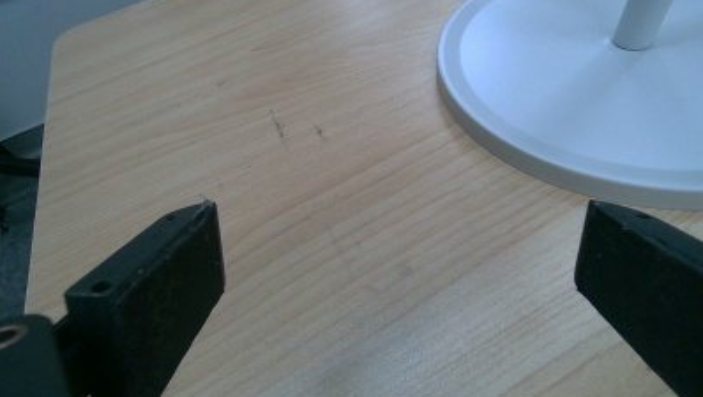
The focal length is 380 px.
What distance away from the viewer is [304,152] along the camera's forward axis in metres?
0.22

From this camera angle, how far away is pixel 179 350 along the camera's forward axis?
0.250 feet

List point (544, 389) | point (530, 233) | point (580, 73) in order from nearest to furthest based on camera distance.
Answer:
1. point (544, 389)
2. point (530, 233)
3. point (580, 73)

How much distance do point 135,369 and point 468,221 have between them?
0.14 meters

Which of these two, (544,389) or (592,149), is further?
(592,149)

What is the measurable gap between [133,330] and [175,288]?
0.041 feet

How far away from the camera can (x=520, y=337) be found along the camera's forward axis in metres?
0.14

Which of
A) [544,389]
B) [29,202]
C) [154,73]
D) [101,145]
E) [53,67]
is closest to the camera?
[544,389]

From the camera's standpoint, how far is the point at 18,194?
47.17 inches

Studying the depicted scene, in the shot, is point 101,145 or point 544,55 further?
point 101,145

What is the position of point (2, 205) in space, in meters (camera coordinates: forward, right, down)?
(1.181, -1.066, 0.022)

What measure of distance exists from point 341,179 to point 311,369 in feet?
0.30

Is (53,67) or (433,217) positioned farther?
(53,67)

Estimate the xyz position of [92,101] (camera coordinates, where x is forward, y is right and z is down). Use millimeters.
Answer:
(292, -197, -74)

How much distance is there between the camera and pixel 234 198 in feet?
0.68

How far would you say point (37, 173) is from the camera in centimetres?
105.2

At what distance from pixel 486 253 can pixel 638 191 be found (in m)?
0.07

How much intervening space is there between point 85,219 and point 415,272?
7.36 inches

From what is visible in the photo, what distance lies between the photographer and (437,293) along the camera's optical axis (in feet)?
0.51

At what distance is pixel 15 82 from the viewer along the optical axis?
3.712 feet

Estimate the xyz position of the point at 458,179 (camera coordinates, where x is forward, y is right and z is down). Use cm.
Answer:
(18.6, 5.2, -0.9)

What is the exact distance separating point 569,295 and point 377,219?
8.4cm

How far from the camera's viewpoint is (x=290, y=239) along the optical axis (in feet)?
0.60
